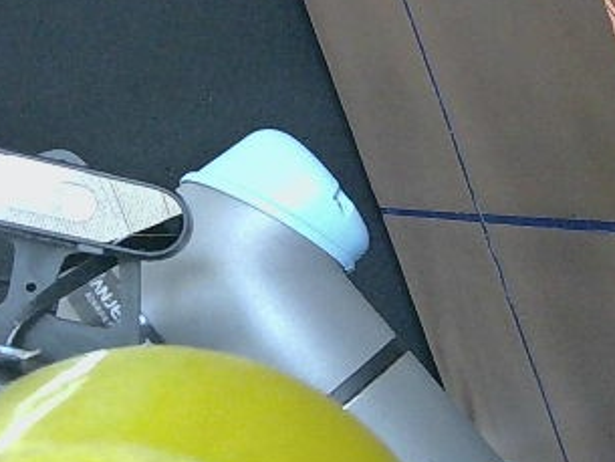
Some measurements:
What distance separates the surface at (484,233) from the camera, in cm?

98.9 cm

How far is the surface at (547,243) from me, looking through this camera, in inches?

33.1 in

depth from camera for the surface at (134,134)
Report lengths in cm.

130.7 cm

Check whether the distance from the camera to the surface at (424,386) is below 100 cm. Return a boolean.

True

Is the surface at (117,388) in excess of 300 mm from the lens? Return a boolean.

False

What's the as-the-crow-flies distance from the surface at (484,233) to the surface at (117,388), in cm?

89.1 cm

